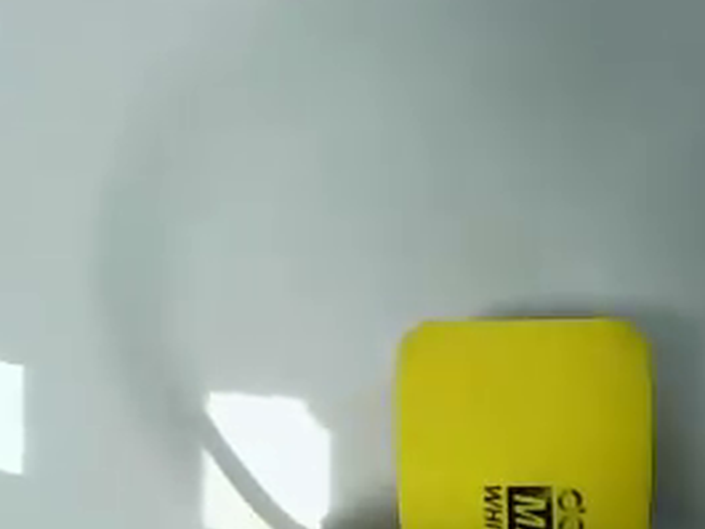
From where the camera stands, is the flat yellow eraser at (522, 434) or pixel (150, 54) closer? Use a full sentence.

Between the flat yellow eraser at (522, 434) and pixel (150, 54), the lens is nearest to the flat yellow eraser at (522, 434).

